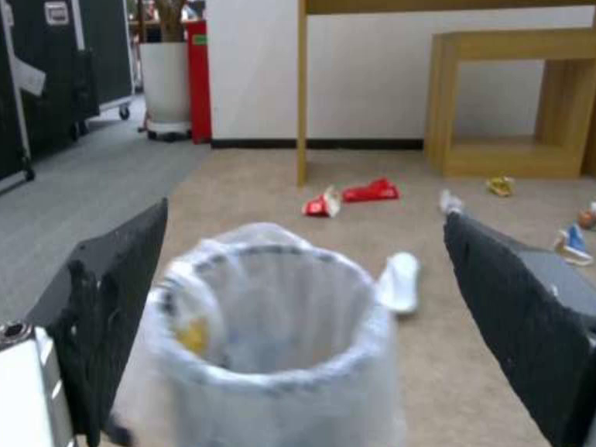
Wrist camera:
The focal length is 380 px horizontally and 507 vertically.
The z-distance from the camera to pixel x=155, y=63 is 231 centimetres.
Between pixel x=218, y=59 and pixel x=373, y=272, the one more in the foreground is pixel x=373, y=272.
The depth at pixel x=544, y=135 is 193 centimetres.
